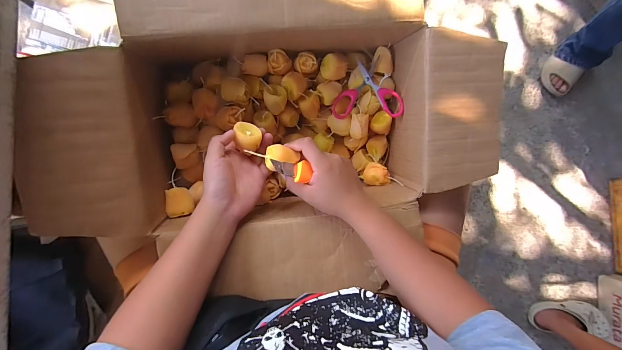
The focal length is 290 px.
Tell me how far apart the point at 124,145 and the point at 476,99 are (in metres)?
0.460

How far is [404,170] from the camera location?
0.484 metres

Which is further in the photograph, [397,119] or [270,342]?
[397,119]

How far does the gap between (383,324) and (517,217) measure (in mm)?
985

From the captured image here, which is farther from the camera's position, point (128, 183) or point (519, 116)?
point (519, 116)

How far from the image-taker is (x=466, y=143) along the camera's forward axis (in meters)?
0.417

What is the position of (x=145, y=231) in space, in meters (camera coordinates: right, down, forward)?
(-0.211, 0.072, 0.371)

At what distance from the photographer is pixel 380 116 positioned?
0.496 m

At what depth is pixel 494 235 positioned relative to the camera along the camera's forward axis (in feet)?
3.426

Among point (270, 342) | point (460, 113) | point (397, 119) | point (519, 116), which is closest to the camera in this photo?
point (270, 342)

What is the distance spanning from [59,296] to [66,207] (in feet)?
1.124

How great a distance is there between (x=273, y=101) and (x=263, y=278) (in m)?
0.262

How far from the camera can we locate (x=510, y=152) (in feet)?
3.413

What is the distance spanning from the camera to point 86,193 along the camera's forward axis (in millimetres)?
339

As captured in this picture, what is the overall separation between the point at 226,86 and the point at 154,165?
15.4 cm

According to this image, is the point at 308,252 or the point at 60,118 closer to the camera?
the point at 60,118

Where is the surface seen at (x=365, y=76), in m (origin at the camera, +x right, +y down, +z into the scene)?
(0.087, -0.159, 0.470)

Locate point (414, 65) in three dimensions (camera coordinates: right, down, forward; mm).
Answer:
(150, -160, 424)

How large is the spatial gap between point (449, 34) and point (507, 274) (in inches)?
39.31

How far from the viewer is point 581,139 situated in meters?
1.054

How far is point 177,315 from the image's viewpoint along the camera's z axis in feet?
1.018

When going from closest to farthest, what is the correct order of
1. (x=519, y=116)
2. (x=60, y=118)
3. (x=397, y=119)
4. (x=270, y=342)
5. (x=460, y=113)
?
(x=270, y=342) < (x=60, y=118) < (x=460, y=113) < (x=397, y=119) < (x=519, y=116)

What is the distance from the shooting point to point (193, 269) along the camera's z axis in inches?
12.92
